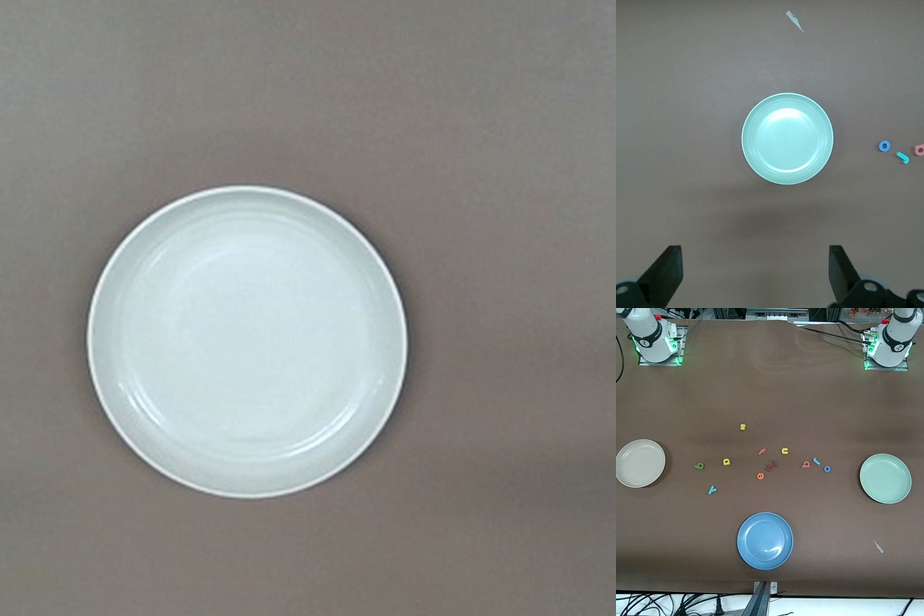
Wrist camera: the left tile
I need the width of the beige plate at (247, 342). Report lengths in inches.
7.8 in
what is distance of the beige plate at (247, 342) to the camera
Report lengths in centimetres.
54.0 cm
